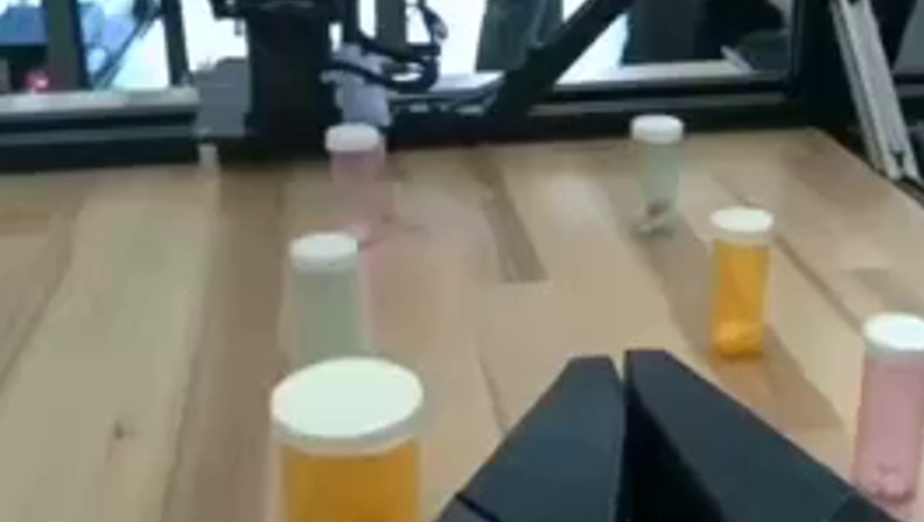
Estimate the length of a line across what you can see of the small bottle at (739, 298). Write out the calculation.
Actual size ≈ 6.6 cm
Edge pixels: (735, 359), (745, 208)
Apparent size = sqrt((745 - 735)^2 + (359 - 208)^2) = 151 px
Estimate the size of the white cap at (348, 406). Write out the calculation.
Actual size ≈ 4.2 cm
Edge pixels: (274, 406), (418, 406)
Apparent size = 418 - 274 = 144 px
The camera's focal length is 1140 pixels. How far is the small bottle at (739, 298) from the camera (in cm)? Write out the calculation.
Depth = focal length * actual size / apparent size = 1140 * 6.6 / 151 = 49.8 cm
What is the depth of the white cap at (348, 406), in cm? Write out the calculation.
Depth = focal length * actual size / apparent size = 1140 * 4.2 / 144 = 33.2 cm
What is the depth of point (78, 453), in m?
0.430
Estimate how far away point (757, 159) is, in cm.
74.2
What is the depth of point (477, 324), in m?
0.528
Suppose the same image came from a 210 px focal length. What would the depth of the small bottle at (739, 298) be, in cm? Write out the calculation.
Depth = focal length * actual size / apparent size = 210 * 6.6 / 151 = 9.2 cm
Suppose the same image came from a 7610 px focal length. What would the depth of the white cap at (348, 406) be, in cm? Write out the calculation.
Depth = focal length * actual size / apparent size = 7610 * 4.2 / 144 = 222.0 cm
